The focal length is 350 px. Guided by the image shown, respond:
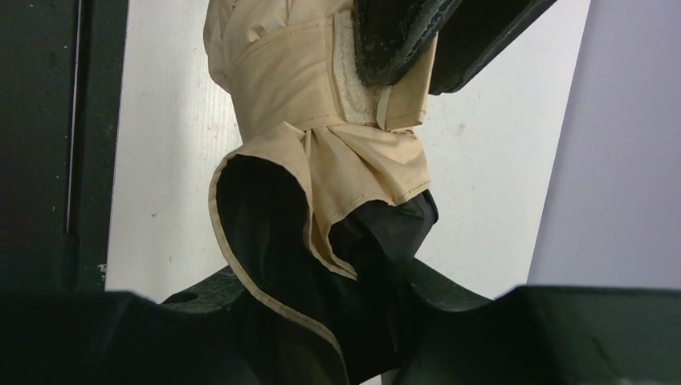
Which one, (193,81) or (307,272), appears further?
(193,81)

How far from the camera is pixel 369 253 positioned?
82mm

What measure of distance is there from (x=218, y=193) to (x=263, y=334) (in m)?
0.038

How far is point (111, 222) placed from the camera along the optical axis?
13.15 inches

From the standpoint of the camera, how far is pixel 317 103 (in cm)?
8.6

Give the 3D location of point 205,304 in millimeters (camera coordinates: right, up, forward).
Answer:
(-25, -22, 66)

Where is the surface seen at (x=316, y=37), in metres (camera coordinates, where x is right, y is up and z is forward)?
(-0.005, 0.039, 0.088)

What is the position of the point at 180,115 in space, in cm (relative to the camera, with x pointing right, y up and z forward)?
(-15.8, 7.6, 34.7)

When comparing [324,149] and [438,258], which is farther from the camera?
[438,258]

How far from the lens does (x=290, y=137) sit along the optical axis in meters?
0.079

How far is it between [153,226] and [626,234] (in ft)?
2.232

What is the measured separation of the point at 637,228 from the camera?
54.0 cm

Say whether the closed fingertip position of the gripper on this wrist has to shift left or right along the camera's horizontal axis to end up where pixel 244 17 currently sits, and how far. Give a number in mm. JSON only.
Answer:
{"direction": "left", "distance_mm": 22}

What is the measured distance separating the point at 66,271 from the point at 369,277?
36.3 centimetres

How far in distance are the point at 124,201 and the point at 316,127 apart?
0.325 metres

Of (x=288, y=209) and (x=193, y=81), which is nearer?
(x=288, y=209)

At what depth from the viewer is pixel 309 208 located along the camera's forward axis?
74mm

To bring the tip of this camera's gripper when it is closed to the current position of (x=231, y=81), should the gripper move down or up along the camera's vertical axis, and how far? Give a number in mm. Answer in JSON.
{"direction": "up", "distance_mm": 51}

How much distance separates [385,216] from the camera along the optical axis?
0.270 feet

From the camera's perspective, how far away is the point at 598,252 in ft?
1.912

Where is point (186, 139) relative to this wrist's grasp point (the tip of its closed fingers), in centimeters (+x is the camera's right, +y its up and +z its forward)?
(-15.1, 7.1, 20.4)

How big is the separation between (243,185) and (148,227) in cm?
32.8

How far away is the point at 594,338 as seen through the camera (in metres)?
0.031

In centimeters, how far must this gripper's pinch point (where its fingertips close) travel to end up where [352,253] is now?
6.8

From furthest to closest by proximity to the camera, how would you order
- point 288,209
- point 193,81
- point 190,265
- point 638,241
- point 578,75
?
point 578,75 > point 638,241 > point 190,265 > point 193,81 > point 288,209

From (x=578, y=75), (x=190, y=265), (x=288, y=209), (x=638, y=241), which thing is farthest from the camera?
(x=578, y=75)

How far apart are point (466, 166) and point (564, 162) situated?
0.806ft
